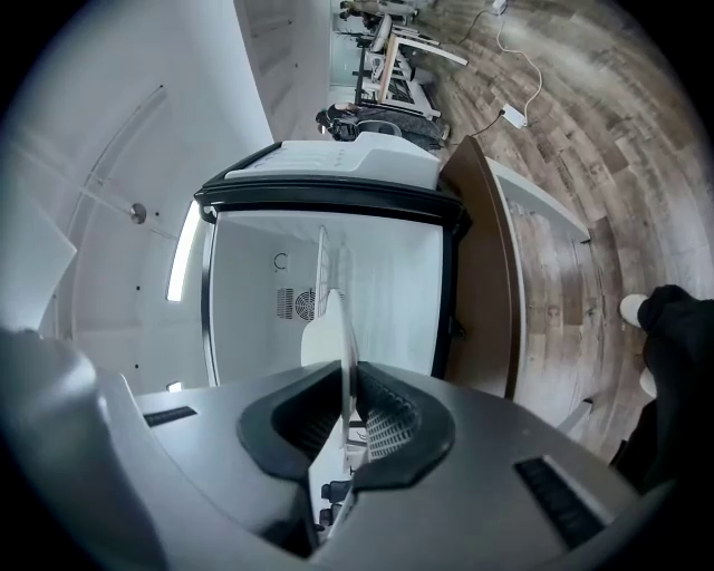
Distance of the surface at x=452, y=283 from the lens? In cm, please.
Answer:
Looking through the camera, the surface at x=452, y=283 is about 28.9 cm away.
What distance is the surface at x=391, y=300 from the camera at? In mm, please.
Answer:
The surface at x=391, y=300 sits 490 mm from the camera.
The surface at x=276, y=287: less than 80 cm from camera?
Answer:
yes
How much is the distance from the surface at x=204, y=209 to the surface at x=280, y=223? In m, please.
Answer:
distance from the surface at x=204, y=209 to the surface at x=280, y=223 is roughly 0.153 m
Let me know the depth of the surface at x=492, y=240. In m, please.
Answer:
Along the camera's viewing axis, the surface at x=492, y=240 is 0.215 m out.
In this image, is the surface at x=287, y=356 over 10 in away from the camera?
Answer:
yes
